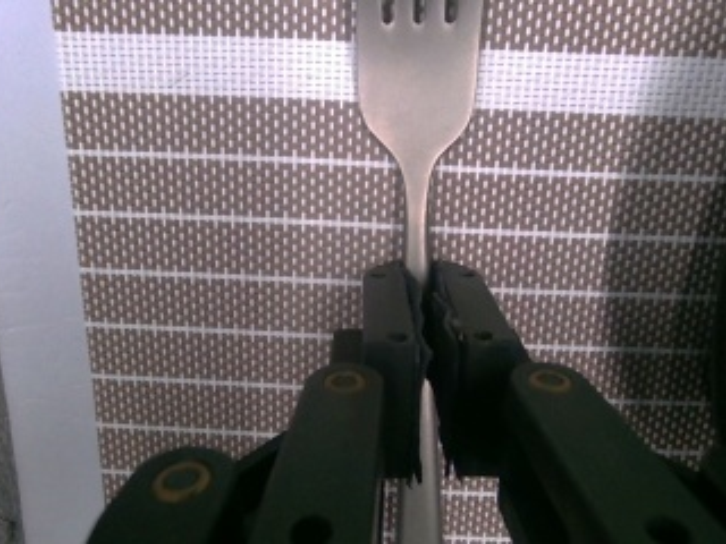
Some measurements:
Quick one: depth of pixel (x=291, y=223), in mm?
106
depth check: pixel (x=488, y=361) vs the silver metal fork near (x=418, y=91), which is farther
silver metal fork near (x=418, y=91)
Estimate how far from the lens pixel (x=17, y=187) is. (Unit: mm)
108
